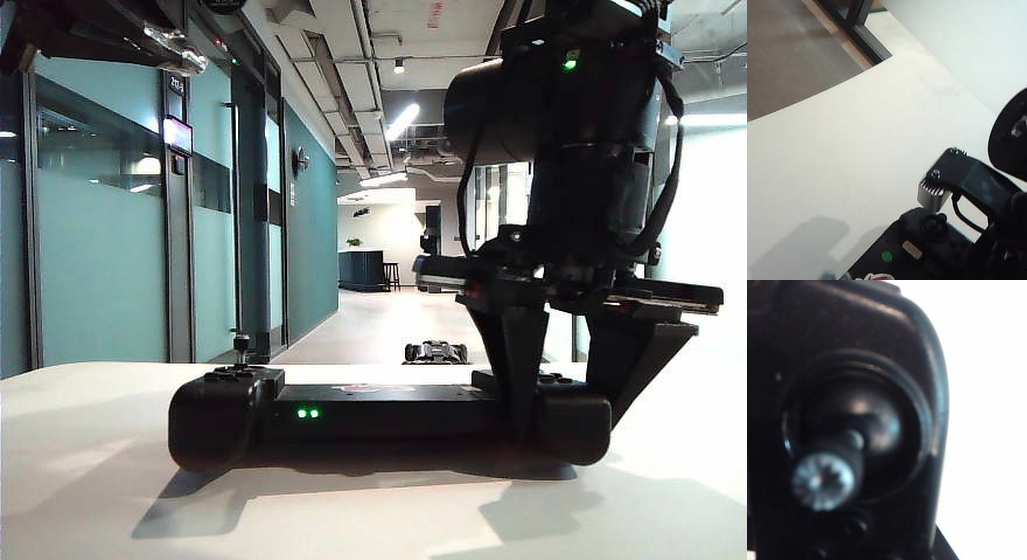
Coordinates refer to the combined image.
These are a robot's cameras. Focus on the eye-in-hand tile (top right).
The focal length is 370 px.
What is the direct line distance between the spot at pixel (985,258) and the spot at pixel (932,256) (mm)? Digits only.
49

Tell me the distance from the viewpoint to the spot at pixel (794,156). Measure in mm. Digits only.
408

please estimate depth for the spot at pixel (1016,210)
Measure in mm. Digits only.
299

